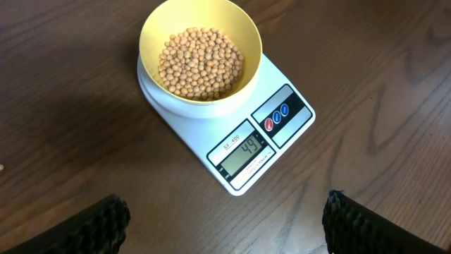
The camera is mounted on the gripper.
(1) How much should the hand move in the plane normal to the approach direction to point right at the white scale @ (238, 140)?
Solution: right: 14 mm and down: 60 mm
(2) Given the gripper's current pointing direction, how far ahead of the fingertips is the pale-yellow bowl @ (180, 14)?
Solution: about 205 mm
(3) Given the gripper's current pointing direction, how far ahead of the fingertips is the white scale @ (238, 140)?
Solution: about 164 mm
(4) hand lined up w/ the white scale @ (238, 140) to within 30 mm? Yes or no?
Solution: no
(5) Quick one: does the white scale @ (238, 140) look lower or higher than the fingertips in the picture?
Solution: higher
